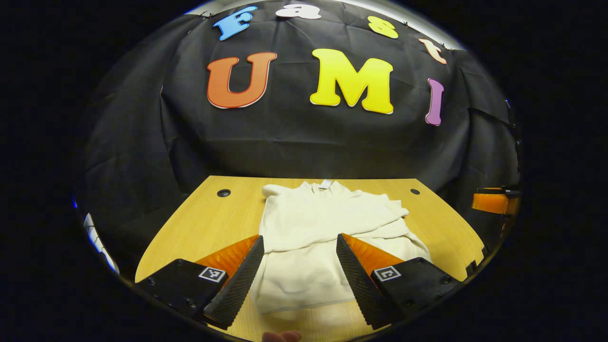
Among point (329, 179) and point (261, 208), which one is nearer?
point (261, 208)

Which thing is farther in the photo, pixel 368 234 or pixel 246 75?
pixel 246 75

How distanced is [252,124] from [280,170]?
0.808ft

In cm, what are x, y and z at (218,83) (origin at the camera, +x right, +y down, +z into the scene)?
(-34.1, -41.9, 43.4)

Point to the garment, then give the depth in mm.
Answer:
(327, 228), 347 mm

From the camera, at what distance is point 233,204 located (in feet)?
1.446

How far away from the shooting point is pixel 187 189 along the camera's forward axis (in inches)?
24.96

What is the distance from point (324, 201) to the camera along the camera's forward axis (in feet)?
1.543

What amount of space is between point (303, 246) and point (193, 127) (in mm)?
656

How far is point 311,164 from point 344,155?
0.472ft

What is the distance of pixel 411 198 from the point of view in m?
0.520

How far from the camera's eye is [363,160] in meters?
0.632

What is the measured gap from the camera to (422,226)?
14.26 inches

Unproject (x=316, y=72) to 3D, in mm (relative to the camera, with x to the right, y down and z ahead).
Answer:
(50, -443, 453)

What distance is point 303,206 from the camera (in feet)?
1.363

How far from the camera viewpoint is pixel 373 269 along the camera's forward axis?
0.246 ft

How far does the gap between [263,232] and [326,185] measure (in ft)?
1.097

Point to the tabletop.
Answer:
(190, 228)

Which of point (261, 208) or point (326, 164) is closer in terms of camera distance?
point (261, 208)
